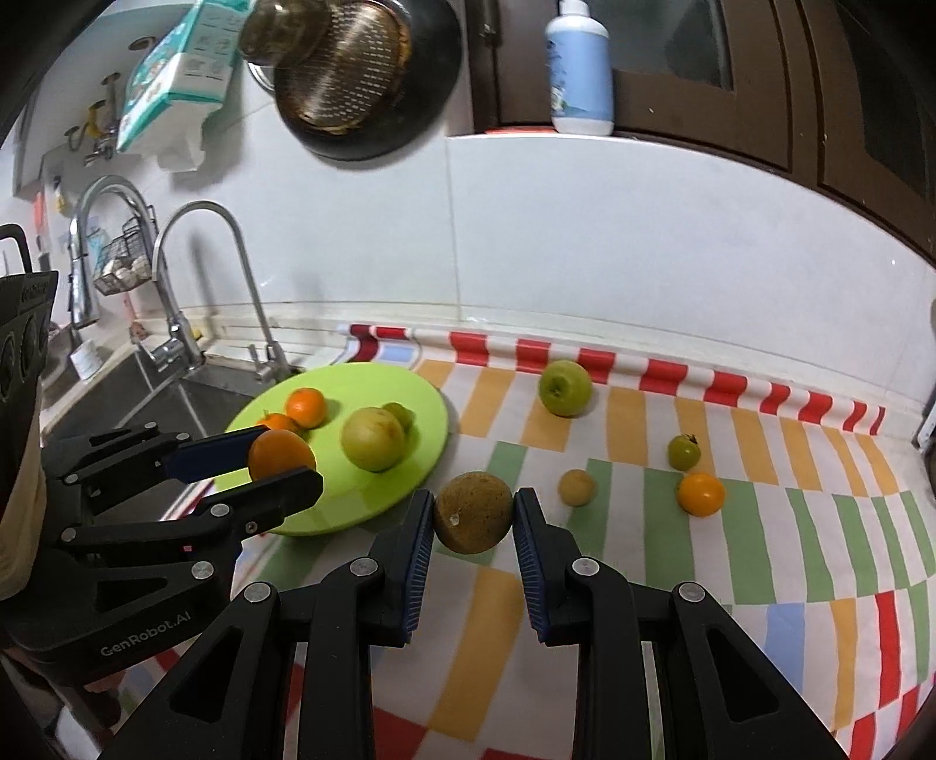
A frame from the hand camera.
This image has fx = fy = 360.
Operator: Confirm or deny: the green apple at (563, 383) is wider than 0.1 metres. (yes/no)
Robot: No.
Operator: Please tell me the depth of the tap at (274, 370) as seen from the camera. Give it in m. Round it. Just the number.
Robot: 0.40
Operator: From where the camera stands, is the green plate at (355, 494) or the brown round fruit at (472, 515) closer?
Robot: brown round fruit
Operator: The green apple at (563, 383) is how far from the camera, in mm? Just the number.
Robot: 303
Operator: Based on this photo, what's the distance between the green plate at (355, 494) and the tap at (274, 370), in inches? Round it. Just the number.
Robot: 10
